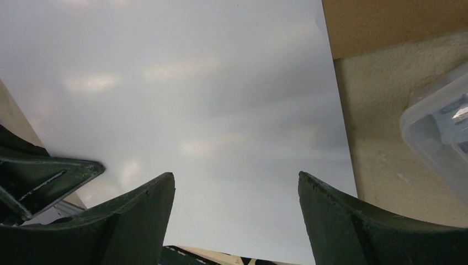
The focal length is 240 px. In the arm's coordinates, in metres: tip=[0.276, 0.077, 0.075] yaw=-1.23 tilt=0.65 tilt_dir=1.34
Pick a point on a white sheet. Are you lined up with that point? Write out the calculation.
White sheet: pixel (182, 88)
Spot straight below the gripper: (275, 139)
Gap right in the image ≈ -0.093 m
Gap up in the image ≈ 0.029 m
Image right, in the arm's axes = (cos(yaw), sin(yaw)) = (cos(-1.23), sin(-1.23)) = (0.334, -0.942)
Image up, in the arm's axes = (-sin(yaw), cos(yaw)) = (0.942, 0.334)
Move = gap right · image right + gap up · image up = -0.093 · (0.334, -0.942) + 0.029 · (0.942, 0.334) = (-0.004, 0.097) m
Target = tip + move = (0.276, 0.077) + (-0.004, 0.097) = (0.272, 0.174) m
Distance to move = √((-0.004)² + 0.097²) = 0.097 m
Lined up (within 0.02 m)? 0.097 ≥ 0.02, so no
